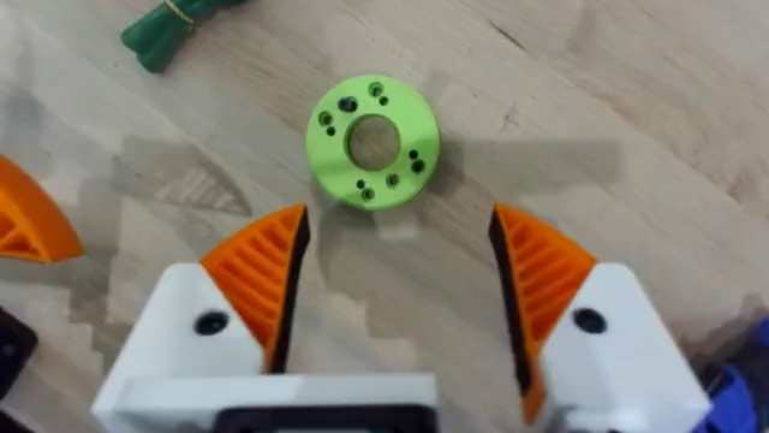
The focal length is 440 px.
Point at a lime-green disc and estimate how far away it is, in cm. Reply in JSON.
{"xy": [369, 95], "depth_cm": 28.7}
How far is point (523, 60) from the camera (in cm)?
30.0
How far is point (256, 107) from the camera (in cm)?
31.1
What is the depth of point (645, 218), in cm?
30.5
